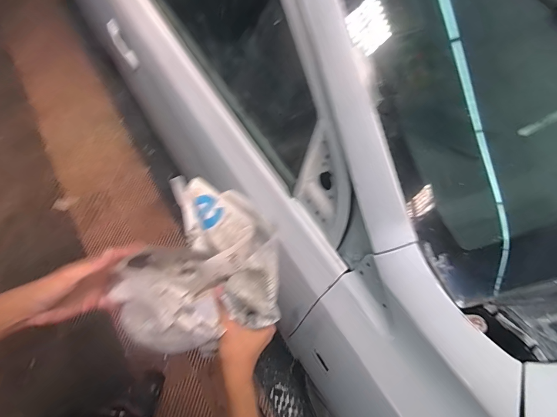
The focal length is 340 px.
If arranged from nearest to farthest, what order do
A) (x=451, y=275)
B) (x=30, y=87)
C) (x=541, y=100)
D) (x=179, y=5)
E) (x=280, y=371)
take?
(x=451, y=275) < (x=541, y=100) < (x=179, y=5) < (x=280, y=371) < (x=30, y=87)

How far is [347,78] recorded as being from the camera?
50.8 cm

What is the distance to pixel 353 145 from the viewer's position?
52.0 centimetres

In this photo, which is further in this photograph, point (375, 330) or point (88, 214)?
point (88, 214)

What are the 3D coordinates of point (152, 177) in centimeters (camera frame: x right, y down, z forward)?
(-60.5, -14.9, 165.5)

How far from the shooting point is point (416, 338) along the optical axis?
0.954 m

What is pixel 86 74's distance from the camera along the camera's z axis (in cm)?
199.9

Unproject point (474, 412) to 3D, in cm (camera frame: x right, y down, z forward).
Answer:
(43.0, 44.8, 75.8)

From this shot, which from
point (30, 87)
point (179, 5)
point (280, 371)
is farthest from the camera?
point (30, 87)

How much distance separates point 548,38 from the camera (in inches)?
22.88

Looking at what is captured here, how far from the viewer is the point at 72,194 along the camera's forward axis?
1.601m

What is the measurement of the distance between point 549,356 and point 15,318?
720mm

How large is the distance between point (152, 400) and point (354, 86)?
1.153 meters

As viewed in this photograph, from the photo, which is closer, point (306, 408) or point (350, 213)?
point (350, 213)

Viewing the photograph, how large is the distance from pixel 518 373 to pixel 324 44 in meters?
0.536

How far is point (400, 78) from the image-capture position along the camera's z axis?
509 millimetres

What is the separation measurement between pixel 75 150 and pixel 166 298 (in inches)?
62.51

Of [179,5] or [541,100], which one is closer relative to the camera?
[541,100]

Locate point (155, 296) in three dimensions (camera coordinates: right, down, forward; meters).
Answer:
(-0.171, 0.122, 0.479)

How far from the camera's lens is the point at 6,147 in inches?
65.78

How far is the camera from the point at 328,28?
0.505m

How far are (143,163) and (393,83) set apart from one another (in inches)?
58.02

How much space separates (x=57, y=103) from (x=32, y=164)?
41.0 cm
